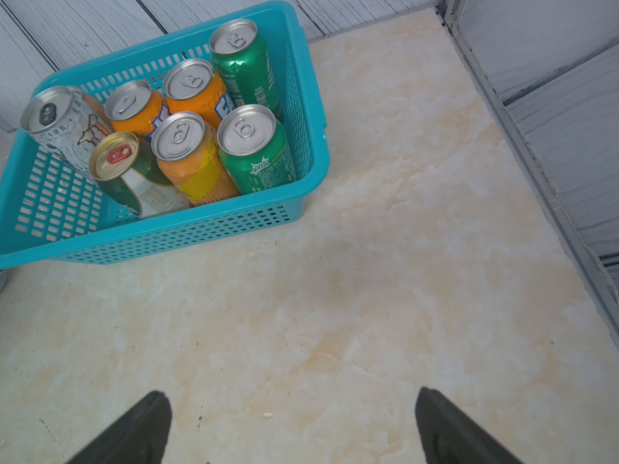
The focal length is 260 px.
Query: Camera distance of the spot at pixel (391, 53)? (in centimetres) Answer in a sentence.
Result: Seen from the camera, the spot at pixel (391, 53) lies at a depth of 41.4 centimetres.
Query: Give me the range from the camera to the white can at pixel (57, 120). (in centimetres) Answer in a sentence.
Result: The depth of the white can at pixel (57, 120) is 22.6 centimetres.
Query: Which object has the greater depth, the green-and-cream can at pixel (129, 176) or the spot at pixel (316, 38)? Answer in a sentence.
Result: Of the green-and-cream can at pixel (129, 176) and the spot at pixel (316, 38), the one with the larger depth is the spot at pixel (316, 38).
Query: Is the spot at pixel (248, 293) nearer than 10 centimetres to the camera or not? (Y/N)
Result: N.
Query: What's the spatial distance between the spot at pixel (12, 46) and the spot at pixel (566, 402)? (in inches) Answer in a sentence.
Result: Measured in 3D, the distance from the spot at pixel (12, 46) to the spot at pixel (566, 402) is 32.2 inches.
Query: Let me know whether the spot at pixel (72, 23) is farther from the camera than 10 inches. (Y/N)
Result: Y.
